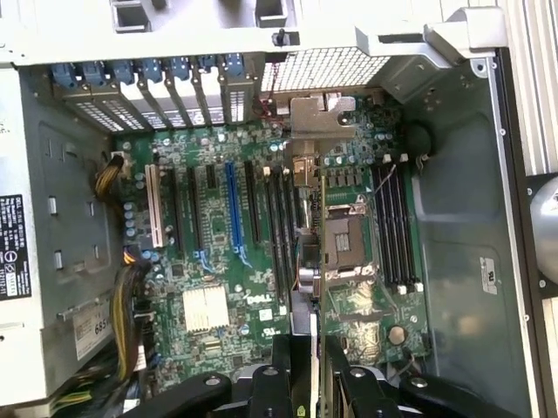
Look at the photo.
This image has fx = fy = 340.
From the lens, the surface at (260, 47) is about 22.9 cm away.
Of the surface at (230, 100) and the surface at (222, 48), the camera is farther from the surface at (230, 100).
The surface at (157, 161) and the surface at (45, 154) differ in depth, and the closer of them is the surface at (45, 154).
